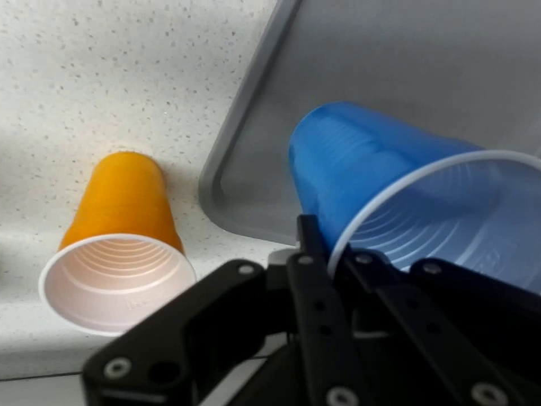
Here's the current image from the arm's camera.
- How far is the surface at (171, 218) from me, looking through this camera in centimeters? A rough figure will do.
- 28 centimetres
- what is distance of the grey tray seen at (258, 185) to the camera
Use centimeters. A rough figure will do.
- 37 centimetres
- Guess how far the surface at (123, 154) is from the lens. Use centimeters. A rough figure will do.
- 32 centimetres
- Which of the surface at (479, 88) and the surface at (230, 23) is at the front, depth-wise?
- the surface at (230, 23)
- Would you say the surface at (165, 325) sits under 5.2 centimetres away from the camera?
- nope
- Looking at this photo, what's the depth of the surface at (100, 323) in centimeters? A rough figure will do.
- 27 centimetres
